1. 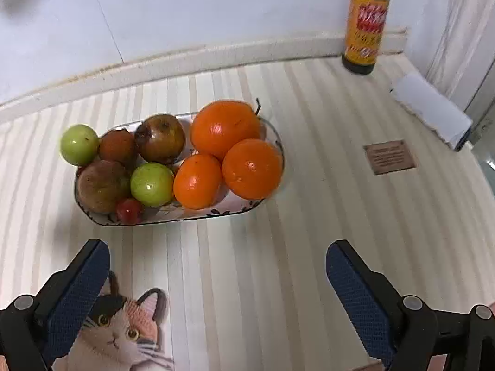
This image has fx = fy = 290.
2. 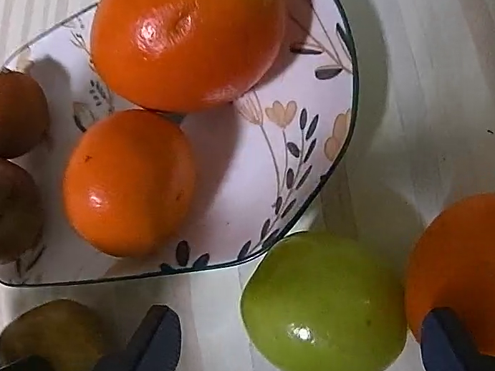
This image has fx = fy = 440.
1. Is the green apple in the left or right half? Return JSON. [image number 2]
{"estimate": "right"}
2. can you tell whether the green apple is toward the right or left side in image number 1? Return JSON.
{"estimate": "left"}
